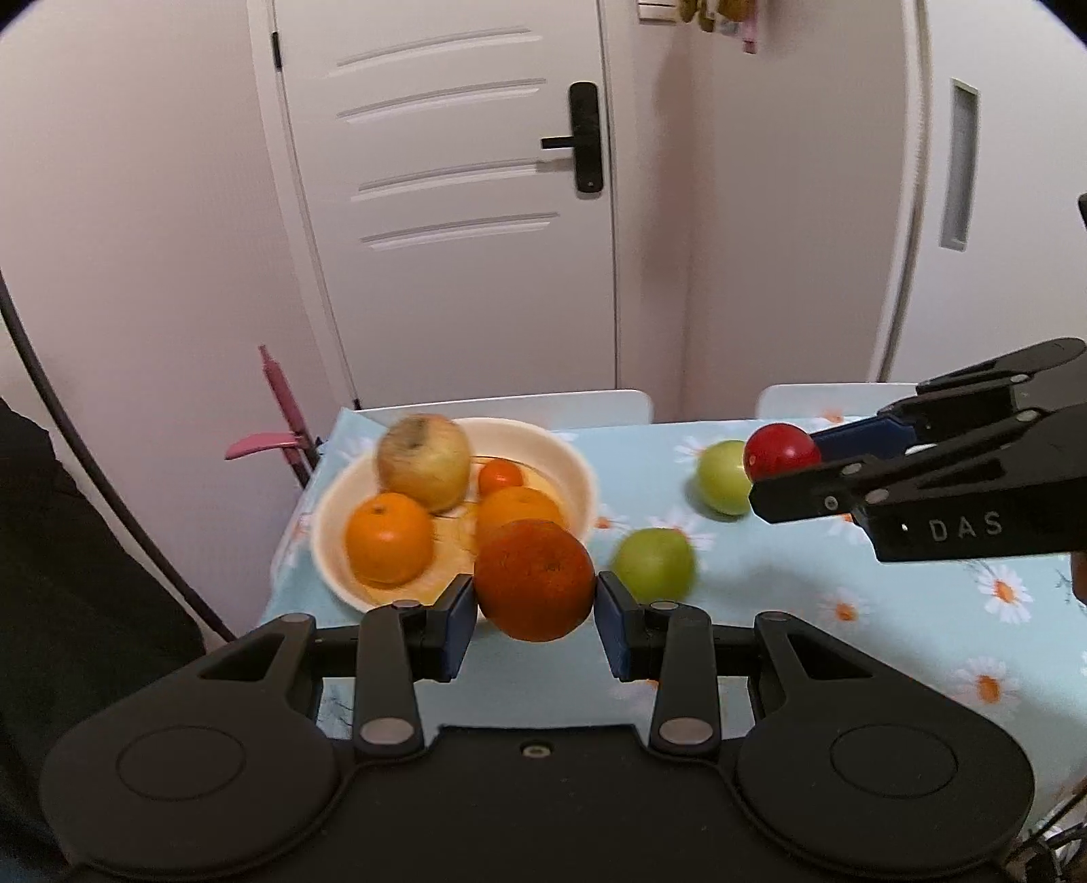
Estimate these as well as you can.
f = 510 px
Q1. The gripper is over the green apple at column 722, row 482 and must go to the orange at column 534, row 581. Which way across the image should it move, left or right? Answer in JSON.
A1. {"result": "left"}

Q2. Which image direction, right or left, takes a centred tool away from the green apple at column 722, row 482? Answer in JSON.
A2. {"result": "left"}

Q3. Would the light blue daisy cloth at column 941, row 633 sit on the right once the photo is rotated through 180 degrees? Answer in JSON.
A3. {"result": "no"}

